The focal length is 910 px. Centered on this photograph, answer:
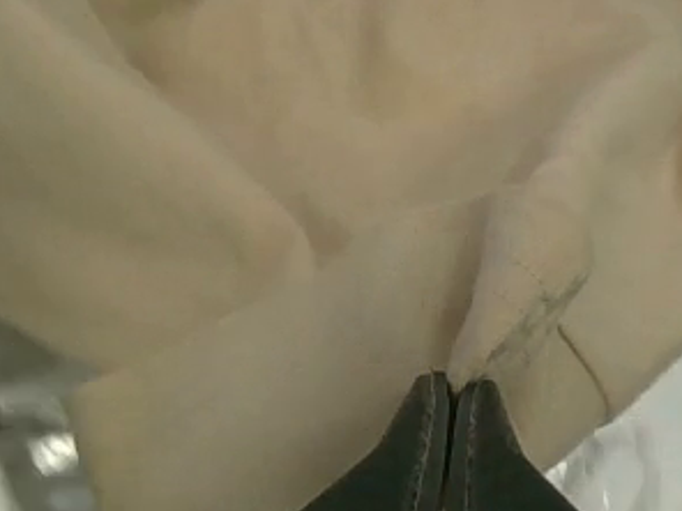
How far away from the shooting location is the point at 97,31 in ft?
1.21

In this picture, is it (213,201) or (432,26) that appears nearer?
(213,201)

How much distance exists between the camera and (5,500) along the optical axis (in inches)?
8.64

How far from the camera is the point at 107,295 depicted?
340mm

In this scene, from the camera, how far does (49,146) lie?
0.34 m

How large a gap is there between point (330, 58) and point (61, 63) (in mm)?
117

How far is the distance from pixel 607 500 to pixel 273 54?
0.816 feet

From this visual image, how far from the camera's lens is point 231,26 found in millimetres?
403

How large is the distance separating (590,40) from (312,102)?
0.14 meters

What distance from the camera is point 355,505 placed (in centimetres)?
9.0

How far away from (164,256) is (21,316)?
57 mm

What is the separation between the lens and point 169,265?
0.34 metres

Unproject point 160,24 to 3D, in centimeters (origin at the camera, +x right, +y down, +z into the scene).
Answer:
(-7.5, -9.8, 40.5)

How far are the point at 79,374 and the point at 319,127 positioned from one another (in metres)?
0.14

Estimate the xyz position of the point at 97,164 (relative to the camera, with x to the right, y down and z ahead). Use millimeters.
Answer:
(-83, -32, 335)

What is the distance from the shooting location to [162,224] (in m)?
0.34

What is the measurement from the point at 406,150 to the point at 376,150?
0.51 inches

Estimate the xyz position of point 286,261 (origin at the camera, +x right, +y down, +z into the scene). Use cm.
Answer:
(-1.8, 0.2, 33.3)

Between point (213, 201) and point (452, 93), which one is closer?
point (213, 201)

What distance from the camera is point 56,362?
379 millimetres
